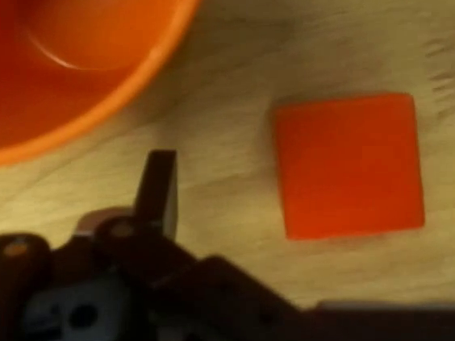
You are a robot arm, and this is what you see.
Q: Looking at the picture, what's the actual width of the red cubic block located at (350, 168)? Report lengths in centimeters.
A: 3.4 cm
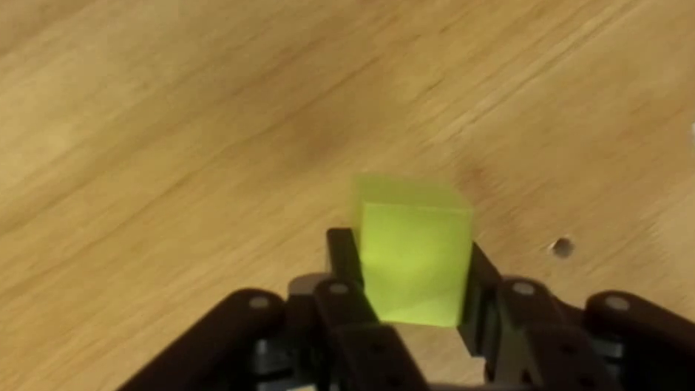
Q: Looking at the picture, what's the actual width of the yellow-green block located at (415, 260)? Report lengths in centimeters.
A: 3.0 cm
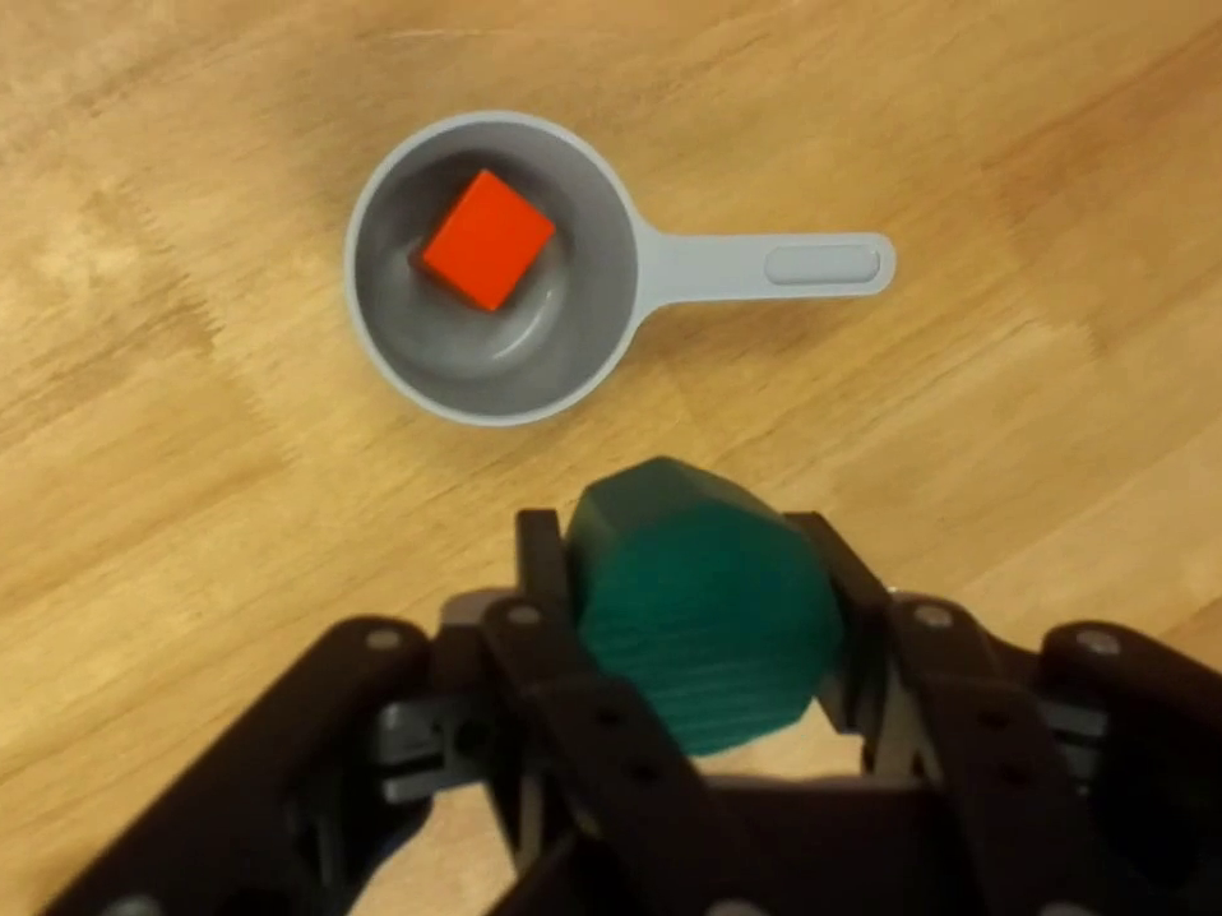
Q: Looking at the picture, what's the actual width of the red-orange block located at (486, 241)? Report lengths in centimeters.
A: 2.9 cm
